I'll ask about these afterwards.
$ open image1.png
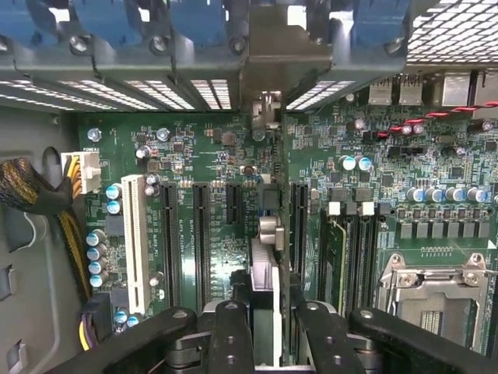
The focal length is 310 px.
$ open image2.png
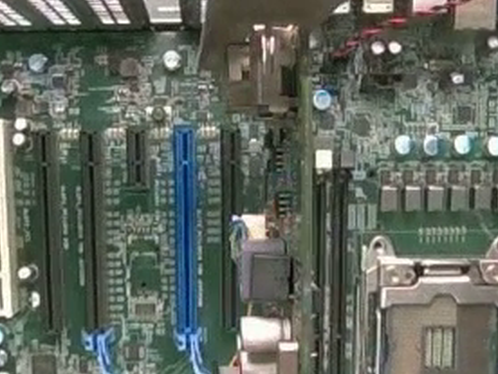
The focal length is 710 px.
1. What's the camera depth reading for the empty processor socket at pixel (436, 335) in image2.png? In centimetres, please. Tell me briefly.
Roughly 32.6 cm.
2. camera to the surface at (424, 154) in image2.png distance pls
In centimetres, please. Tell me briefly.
Estimated at 32.1 cm.
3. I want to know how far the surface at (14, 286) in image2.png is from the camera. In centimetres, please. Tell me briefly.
Its depth is about 30.9 cm.
